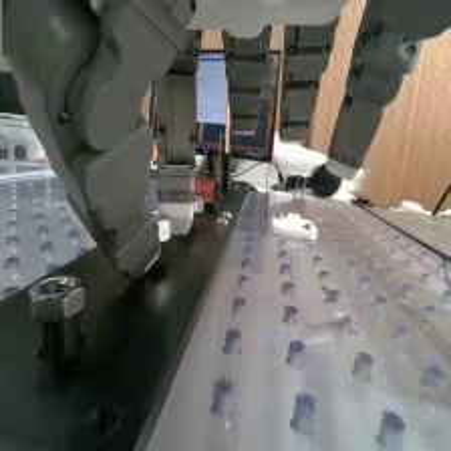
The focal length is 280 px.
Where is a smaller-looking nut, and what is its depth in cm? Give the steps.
Location: (59, 298)
Endpoints: (56, 276), (56, 321)
Size in pixels = 321 - 276 = 45 px
Real size ≈ 1.2 cm
Distance = focal length * real size / size in pixels = 280 * 1.2 / 45 = 7.5 cm
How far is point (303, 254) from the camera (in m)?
0.194
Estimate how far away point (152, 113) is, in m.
1.161
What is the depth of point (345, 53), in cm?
227.3
